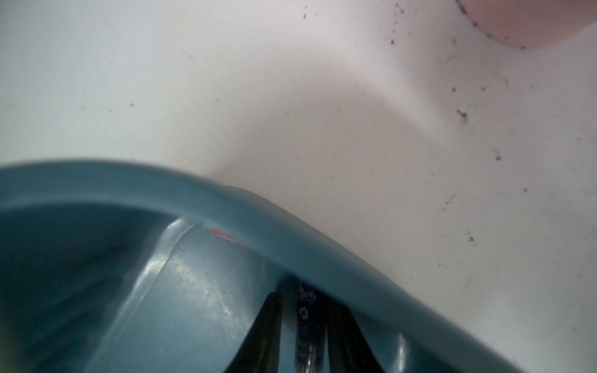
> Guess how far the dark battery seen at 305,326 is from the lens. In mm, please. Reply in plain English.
The distance between the lens and the dark battery seen at 305,326 is 91 mm.
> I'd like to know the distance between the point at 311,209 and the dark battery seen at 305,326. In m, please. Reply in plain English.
The straight-line distance between the point at 311,209 and the dark battery seen at 305,326 is 0.047 m.
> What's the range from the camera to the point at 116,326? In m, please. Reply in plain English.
The point at 116,326 appears at a camera distance of 0.093 m.
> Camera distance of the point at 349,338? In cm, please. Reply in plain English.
The camera sees the point at 349,338 at a depth of 6.7 cm.
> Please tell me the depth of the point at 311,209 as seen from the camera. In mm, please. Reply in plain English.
Seen from the camera, the point at 311,209 lies at a depth of 94 mm.
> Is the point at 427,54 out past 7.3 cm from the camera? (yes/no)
Yes
